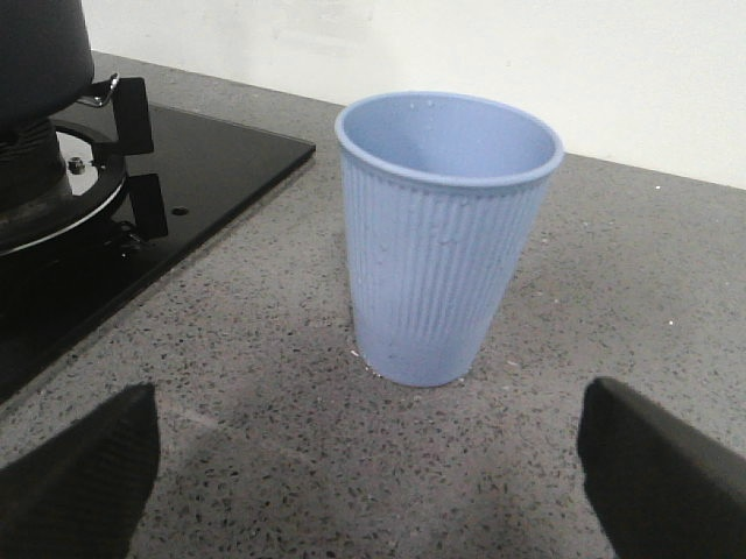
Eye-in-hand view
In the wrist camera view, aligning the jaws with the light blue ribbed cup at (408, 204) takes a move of 0.4 in right and 1.1 in up.
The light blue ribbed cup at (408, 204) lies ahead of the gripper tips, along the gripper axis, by 3.0 in.
